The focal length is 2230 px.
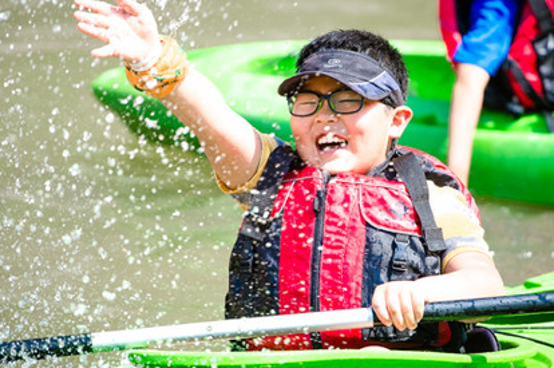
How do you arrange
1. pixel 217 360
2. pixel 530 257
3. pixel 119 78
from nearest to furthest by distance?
pixel 217 360, pixel 530 257, pixel 119 78

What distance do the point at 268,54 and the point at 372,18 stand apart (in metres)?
4.90

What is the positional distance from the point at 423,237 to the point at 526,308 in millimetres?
301

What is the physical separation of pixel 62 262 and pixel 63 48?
18.5 ft

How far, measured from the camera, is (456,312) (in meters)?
5.12

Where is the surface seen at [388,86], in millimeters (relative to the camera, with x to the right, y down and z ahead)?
(280, -245, 5581)

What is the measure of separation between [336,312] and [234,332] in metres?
0.24

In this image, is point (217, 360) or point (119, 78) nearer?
point (217, 360)

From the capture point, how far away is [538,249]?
9.47 metres

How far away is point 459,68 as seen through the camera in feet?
31.0

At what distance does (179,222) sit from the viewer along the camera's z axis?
374 inches

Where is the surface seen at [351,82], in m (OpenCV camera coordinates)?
(0.18, -0.25, 5.40)

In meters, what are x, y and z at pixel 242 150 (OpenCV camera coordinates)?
(-0.08, -0.08, 5.49)

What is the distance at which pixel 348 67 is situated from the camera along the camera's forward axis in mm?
5485

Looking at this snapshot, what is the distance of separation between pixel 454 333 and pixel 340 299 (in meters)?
0.48

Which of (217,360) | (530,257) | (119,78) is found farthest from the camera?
(119,78)

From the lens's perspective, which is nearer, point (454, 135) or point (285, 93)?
point (285, 93)

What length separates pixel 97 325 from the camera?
749 centimetres

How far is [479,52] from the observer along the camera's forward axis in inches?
373

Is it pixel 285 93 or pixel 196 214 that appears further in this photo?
pixel 196 214

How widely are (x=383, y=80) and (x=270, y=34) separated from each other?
9.34m

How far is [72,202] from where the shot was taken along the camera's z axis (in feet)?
32.4

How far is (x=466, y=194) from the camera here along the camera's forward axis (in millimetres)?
5673
